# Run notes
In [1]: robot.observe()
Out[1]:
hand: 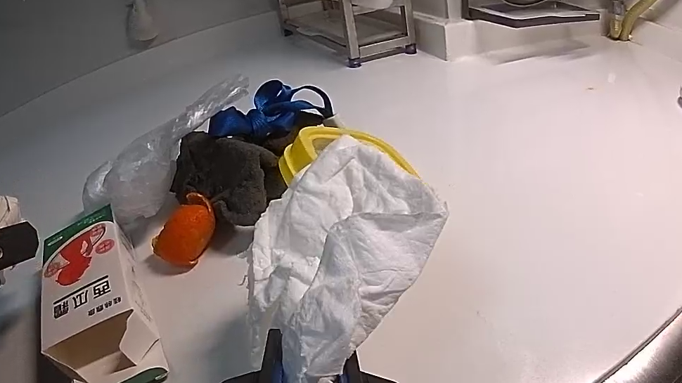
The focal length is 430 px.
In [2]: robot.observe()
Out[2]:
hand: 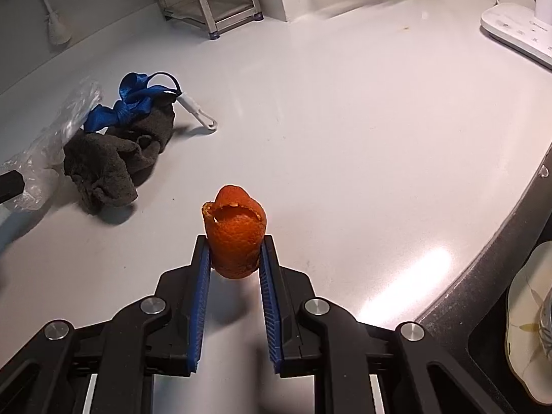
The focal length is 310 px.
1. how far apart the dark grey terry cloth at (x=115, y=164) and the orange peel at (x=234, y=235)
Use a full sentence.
The straight-line distance between the dark grey terry cloth at (x=115, y=164) and the orange peel at (x=234, y=235) is 11.0 centimetres.
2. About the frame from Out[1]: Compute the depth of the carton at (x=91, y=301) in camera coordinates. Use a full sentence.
The image puts the carton at (x=91, y=301) at a depth of 18.2 centimetres.
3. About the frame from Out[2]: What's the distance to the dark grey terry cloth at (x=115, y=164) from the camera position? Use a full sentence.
The dark grey terry cloth at (x=115, y=164) appears at a camera distance of 18.3 centimetres.
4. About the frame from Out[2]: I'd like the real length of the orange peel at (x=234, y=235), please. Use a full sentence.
The object referred to as the orange peel at (x=234, y=235) is roughly 3.5 centimetres long.
